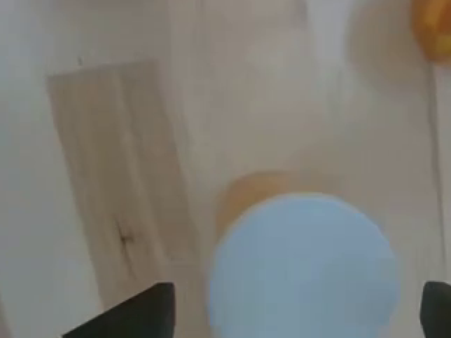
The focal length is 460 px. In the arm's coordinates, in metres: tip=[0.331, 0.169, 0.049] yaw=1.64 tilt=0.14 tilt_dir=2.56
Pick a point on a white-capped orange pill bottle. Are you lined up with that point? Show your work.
White-capped orange pill bottle: pixel (300, 288)
Going straight down, the gripper lands at: (301, 298)
Offset right in the image ≈ -0.001 m
Offset up in the image ≈ 0.005 m
Image right, in the arm's axes = (cos(yaw), sin(yaw)) = (cos(1.64), sin(1.64)) = (-0.069, 0.998)
Image up, in the arm's axes = (-sin(yaw), cos(yaw)) = (-0.998, -0.069)
Move = offset right · image right + offset up · image up = -0.001 · (-0.069, 0.998) + 0.005 · (-0.998, -0.069) = (-0.005, -0.001) m
New position = tip + move = (0.331, 0.169) + (-0.005, -0.001) = (0.326, 0.168) m
Distance to move = √((-0.005)² + (-0.001)²) = 0.005 m
Lined up (within 0.02 m)? 0.005 < 0.02, so yes
